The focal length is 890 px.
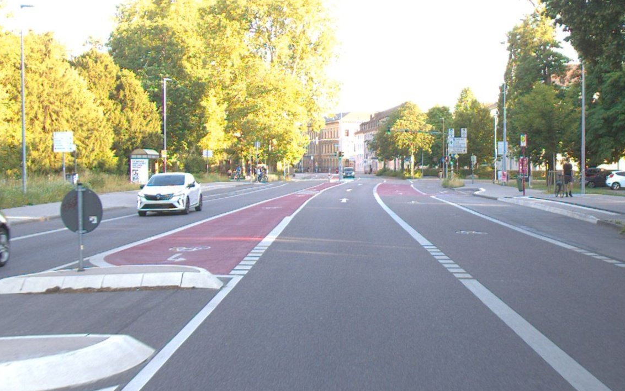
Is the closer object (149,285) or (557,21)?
(149,285)

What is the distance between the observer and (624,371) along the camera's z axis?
6812mm

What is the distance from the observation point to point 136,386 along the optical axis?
648cm

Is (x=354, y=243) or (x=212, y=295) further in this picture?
(x=354, y=243)

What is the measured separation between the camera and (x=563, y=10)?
975 inches

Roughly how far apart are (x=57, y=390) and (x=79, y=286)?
5570 mm

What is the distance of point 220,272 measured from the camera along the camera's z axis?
13440mm

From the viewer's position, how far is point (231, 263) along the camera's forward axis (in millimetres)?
14776

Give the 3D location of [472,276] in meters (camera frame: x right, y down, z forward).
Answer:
(2.34, 1.13, 12.93)

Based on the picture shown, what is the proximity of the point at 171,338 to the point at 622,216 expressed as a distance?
22126mm

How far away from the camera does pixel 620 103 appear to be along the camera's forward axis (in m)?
67.7

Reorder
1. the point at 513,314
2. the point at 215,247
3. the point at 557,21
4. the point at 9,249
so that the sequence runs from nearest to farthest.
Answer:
the point at 513,314, the point at 9,249, the point at 215,247, the point at 557,21

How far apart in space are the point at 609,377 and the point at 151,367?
3487mm

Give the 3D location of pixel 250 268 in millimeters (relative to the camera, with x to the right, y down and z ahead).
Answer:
(-947, 1080, 14002)

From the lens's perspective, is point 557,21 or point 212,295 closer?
point 212,295

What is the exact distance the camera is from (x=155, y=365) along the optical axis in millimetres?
7049

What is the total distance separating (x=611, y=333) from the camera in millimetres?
8487

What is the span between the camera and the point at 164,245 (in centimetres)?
1890

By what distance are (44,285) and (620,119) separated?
6233cm

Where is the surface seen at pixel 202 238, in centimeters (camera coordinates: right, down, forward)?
(-251, 93, 2076)

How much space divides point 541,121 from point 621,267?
39.0 m

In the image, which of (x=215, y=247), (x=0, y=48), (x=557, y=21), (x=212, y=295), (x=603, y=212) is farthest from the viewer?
(x=0, y=48)

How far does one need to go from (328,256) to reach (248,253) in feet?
4.90
